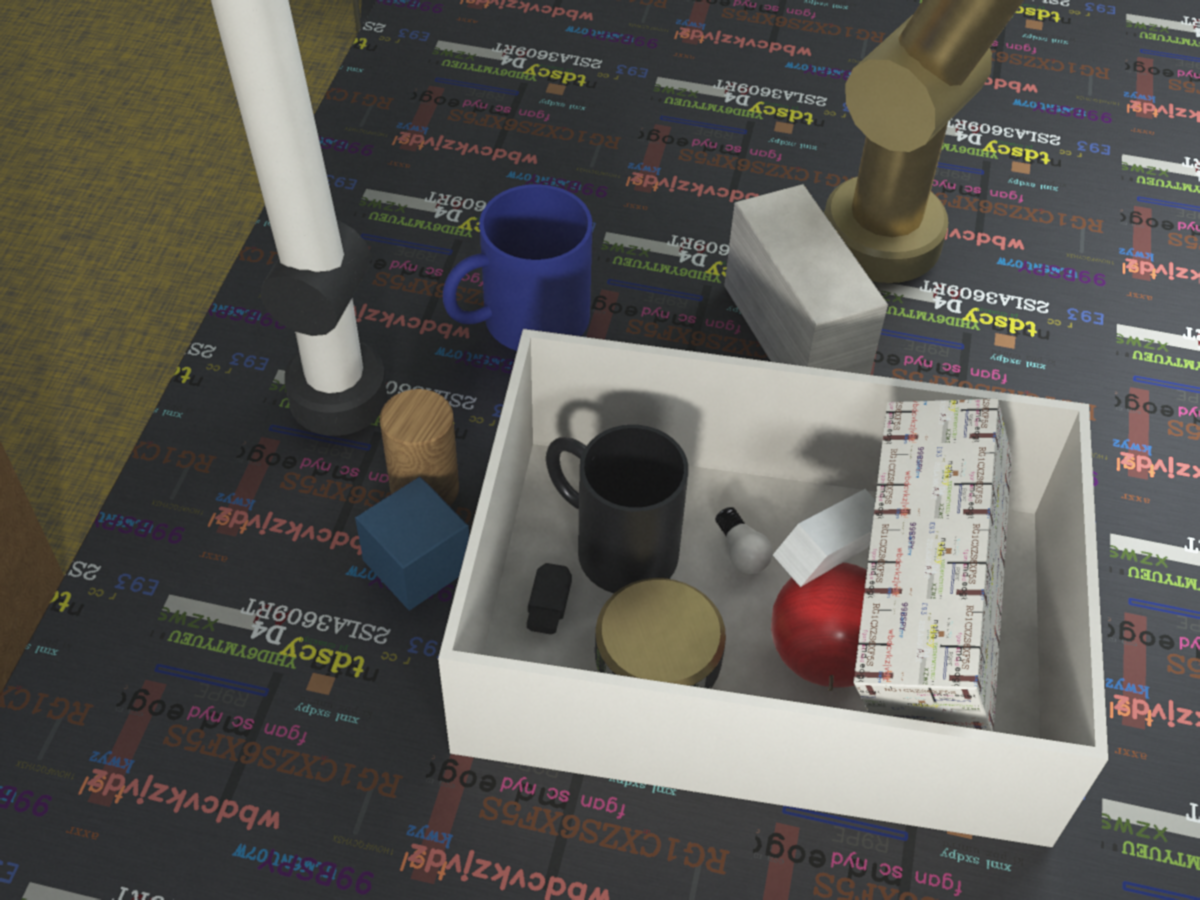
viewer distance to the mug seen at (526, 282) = 1.111 m
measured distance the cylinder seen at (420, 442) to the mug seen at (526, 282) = 0.169 m
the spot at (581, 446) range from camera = 1.003 m
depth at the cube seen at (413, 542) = 0.997 m
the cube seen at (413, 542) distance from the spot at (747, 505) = 0.246 m
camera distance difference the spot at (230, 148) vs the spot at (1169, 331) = 1.498 m
